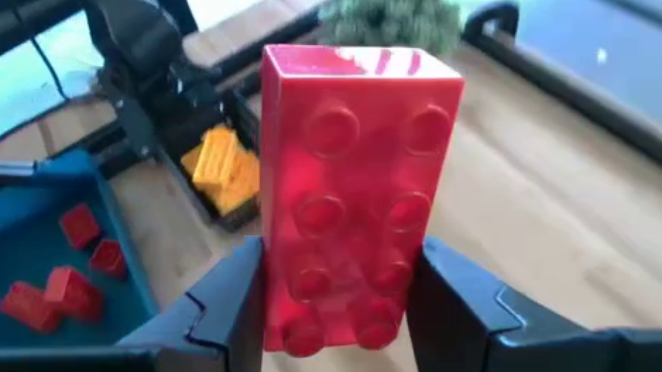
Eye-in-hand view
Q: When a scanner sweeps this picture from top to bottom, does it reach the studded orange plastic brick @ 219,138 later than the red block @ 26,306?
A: No
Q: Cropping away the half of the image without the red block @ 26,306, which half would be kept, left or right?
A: Left
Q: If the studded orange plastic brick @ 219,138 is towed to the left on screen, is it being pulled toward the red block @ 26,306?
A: Yes
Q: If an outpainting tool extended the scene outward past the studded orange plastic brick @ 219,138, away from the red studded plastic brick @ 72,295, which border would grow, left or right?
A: Right
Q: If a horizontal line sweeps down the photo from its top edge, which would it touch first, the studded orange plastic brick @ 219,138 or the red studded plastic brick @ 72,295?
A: The studded orange plastic brick
